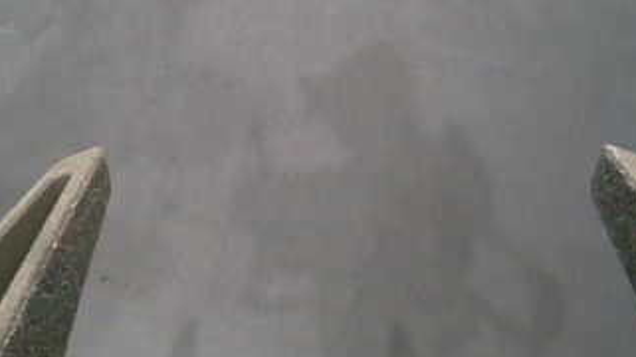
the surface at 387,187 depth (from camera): 33.3 cm
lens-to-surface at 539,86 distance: 35.6 cm
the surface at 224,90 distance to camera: 34.0 cm
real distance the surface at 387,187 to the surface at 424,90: 5.9 cm
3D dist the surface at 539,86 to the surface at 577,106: 2.3 cm
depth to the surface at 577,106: 35.4 cm
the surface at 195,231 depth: 31.8 cm
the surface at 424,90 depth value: 34.9 cm
